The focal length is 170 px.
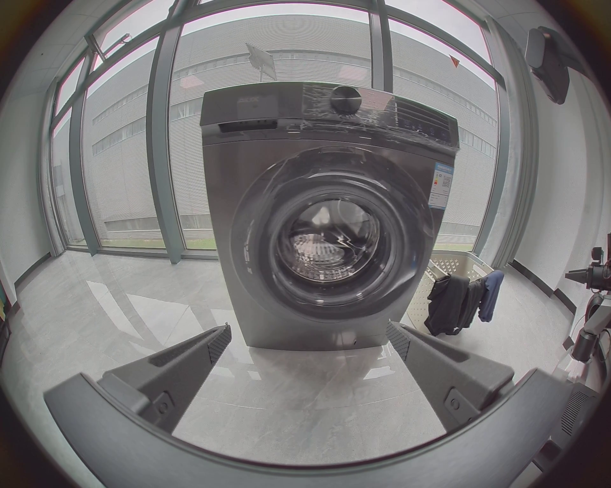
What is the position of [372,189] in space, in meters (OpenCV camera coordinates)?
(0.130, -0.104, 0.296)

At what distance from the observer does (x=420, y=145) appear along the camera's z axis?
0.890 feet

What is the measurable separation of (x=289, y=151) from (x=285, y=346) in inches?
25.09

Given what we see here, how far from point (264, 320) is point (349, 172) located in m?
0.484

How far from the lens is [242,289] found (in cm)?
44.0

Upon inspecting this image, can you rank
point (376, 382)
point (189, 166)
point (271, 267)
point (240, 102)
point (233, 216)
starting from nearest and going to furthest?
point (240, 102) < point (233, 216) < point (271, 267) < point (376, 382) < point (189, 166)

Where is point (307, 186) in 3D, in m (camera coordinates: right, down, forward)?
(0.004, -0.109, 0.302)

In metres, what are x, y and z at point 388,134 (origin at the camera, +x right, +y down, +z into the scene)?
(0.164, -0.214, 0.266)

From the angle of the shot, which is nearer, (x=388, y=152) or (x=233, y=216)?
(x=388, y=152)

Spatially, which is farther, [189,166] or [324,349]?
[189,166]

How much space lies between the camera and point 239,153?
0.290 m

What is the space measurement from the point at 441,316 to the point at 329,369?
1.558 feet

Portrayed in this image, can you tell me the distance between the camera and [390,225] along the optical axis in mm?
338

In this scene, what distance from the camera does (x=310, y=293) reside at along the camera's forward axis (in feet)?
1.504

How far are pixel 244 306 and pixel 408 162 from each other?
0.575m

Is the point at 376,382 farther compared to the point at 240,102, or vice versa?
the point at 376,382

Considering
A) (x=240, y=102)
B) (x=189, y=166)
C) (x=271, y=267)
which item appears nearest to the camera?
(x=240, y=102)

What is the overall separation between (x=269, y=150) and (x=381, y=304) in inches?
18.06

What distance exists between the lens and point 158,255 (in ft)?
3.816

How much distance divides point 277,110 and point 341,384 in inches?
31.53

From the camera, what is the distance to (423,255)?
34.1 cm

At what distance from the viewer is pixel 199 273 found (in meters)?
1.033

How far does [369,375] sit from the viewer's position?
0.496 meters
